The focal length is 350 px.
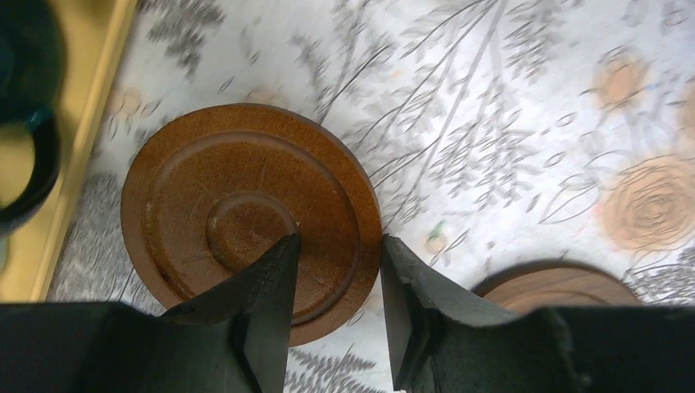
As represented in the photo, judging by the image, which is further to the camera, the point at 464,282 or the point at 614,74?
the point at 464,282

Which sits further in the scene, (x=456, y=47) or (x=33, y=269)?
(x=33, y=269)

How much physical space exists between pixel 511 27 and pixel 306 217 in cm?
10.3

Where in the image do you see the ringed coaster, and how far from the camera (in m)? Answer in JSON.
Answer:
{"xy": [246, 205], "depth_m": 0.143}

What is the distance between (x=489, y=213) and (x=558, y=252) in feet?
0.117

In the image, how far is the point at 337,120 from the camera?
0.453 ft

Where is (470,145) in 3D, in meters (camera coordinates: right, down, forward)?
(0.047, -0.022, 0.138)

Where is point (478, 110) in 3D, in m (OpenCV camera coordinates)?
(0.049, -0.034, 0.133)

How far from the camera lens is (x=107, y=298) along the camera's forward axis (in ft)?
0.568

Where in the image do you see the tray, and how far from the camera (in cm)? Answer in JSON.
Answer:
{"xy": [82, 131], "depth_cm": 13.4}

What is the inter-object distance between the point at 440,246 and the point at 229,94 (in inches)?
4.20

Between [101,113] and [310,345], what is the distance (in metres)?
0.136

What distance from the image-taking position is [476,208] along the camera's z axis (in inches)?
5.74

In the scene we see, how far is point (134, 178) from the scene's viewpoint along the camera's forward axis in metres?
0.140

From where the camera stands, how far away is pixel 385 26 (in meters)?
0.126

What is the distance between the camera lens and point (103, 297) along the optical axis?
0.568 ft

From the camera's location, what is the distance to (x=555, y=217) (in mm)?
145

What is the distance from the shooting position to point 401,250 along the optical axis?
119 mm

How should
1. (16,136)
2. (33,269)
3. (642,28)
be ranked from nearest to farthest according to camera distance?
(642,28), (16,136), (33,269)
